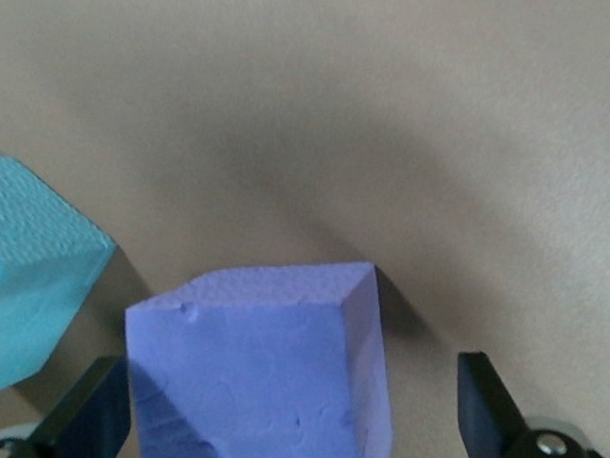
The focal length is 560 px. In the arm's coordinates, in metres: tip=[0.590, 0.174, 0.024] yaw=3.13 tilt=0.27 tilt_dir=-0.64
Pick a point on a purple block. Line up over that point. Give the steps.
Purple block: at (255, 381)
Where the gripper would land: (294, 363)
Error right in the image ≈ 0.000 m
Error up in the image ≈ 0.005 m, after correcting for the viewing angle (in raw pixels, the point is below the landing spot)
Image right, in the arm's axes = (cos(yaw), sin(yaw)) = (cos(3.13), sin(3.13)) = (-1.000, 0.012)
Image up, in the arm's axes = (-sin(yaw), cos(yaw)) = (-0.012, -1.000)
Move = error right × image right + error up × image up = 0.000 × (-1.000, 0.012) + 0.005 × (-0.012, -1.000) = (0.000, -0.005) m
New position = tip + move = (0.590, 0.174) + (0.000, -0.005) = (0.590, 0.169) m
Length of the move = √(0.000² + (-0.005)²) = 0.005 m
Lined up already (within 0.02 m)? 0.005 < 0.02, so yes
